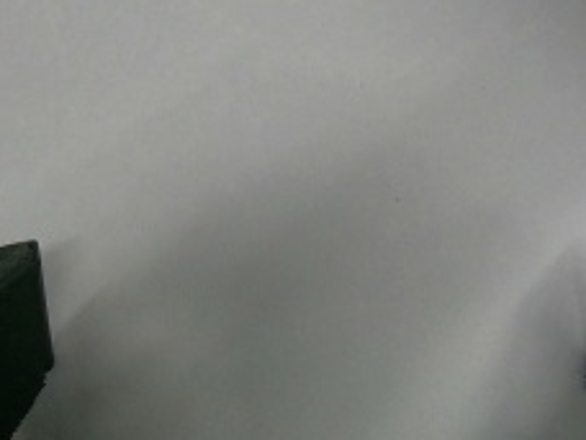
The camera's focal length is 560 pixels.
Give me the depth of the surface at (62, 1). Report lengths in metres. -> 0.141 metres
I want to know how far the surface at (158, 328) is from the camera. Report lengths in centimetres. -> 10.7 centimetres
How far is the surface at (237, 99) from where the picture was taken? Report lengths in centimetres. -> 12.9 centimetres
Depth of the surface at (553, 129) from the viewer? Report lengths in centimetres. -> 12.8 centimetres
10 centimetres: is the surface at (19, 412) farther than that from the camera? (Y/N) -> N
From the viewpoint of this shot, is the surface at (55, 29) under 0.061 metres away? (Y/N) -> N
